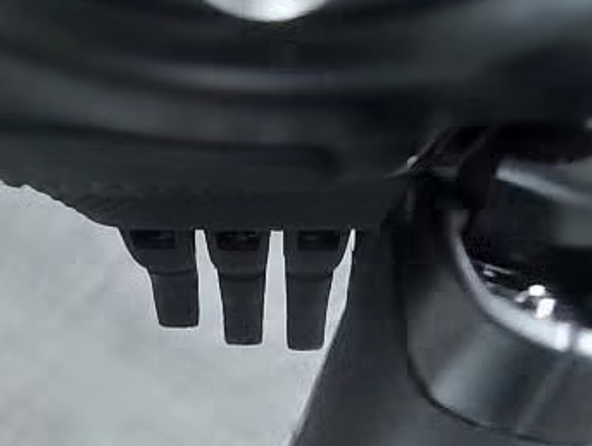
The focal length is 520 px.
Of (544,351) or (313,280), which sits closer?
(544,351)

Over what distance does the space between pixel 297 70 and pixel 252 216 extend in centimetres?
3.5

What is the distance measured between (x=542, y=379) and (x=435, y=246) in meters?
0.023

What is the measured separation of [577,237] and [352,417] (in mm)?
46

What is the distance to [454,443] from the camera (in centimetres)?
7.9

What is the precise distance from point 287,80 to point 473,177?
0.027 meters

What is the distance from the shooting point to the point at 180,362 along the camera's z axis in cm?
60.8

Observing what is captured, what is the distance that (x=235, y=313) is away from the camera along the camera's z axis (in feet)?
0.503

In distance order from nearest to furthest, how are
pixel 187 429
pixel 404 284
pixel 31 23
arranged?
pixel 31 23, pixel 404 284, pixel 187 429

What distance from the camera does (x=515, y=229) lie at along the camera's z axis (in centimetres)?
6.8

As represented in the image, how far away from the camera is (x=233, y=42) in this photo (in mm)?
56

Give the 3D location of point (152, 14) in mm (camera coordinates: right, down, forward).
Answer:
(-14, -20, 55)

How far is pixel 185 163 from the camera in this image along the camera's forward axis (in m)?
0.068

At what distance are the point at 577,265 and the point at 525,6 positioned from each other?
33mm

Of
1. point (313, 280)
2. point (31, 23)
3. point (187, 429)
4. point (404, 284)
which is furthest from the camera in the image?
point (187, 429)

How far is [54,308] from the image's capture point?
0.590 meters

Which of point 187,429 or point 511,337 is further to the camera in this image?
point 187,429

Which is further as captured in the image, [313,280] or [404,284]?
[313,280]

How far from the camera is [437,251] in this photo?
0.235ft

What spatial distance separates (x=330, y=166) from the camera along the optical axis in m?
0.068

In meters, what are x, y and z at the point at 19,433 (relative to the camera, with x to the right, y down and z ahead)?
(-0.311, 0.234, 0.558)

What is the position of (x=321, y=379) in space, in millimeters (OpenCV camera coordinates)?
(5, 31, 99)

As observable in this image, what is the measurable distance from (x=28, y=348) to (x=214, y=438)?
0.236 metres
